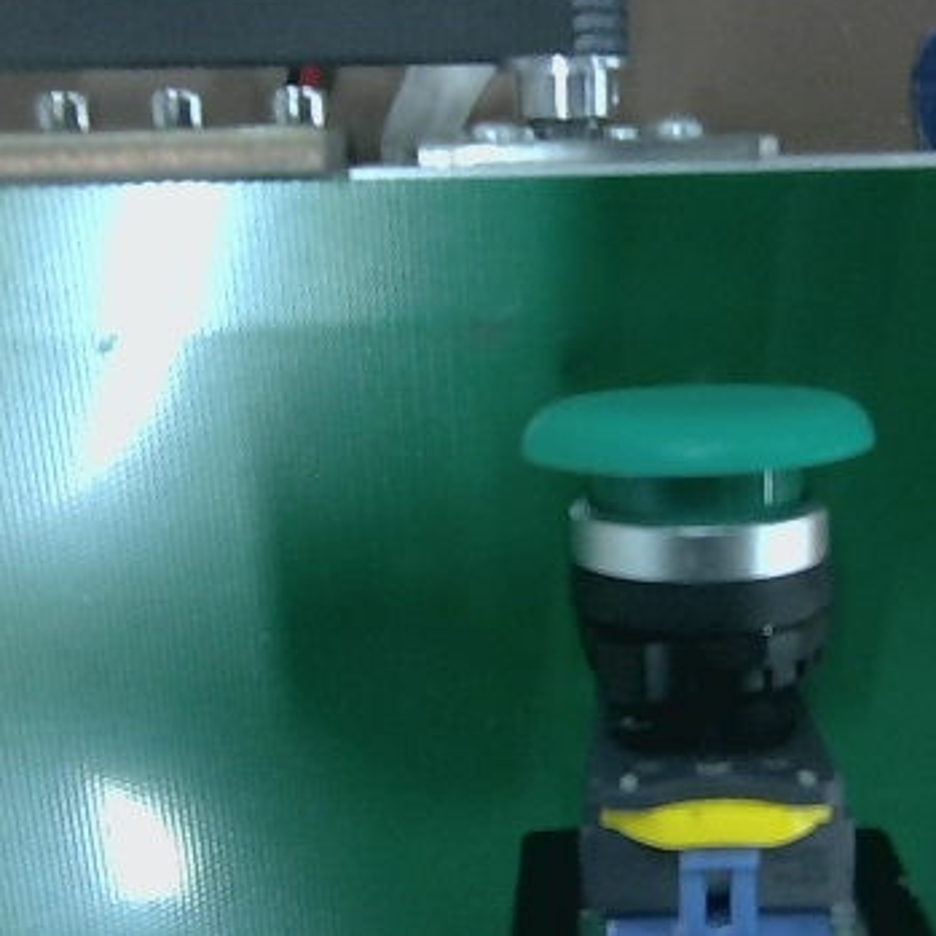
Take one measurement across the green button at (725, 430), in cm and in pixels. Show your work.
Actual span ≈ 4.0 cm
Edges: (527, 430), (872, 430)
Apparent span = 872 - 527 = 345 px
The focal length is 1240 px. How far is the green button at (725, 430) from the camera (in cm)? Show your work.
Distance from the camera = focal length × actual span / apparent span = 1240 × 4.0 / 345 = 14.4 cm
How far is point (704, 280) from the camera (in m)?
0.16
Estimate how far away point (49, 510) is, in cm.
16.0
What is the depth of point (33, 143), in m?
0.15
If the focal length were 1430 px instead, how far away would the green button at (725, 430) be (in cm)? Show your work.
Distance from the camera = focal length × actual span / apparent span = 1430 × 4.0 / 345 = 16.6 cm
